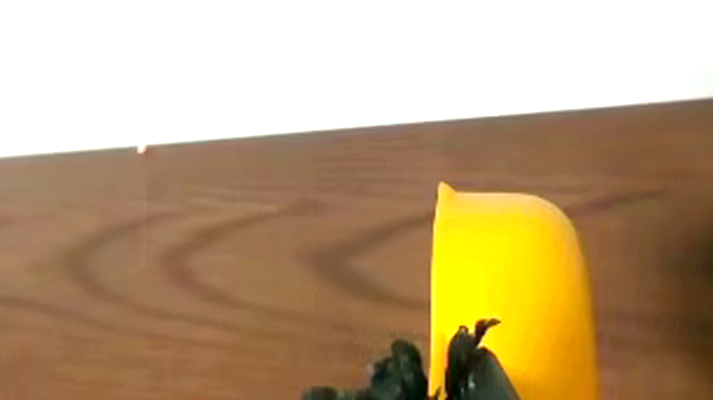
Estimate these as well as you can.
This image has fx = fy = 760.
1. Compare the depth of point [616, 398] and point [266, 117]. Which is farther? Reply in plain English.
Checking point [616, 398] against point [266, 117], the farther from the camera turns out to be point [266, 117].
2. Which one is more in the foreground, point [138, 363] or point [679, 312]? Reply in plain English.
Measured from the camera, the closer of point [138, 363] and point [679, 312] is point [679, 312].
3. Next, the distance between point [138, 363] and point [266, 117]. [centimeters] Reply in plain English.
Between point [138, 363] and point [266, 117], the distance is 17.6 cm.
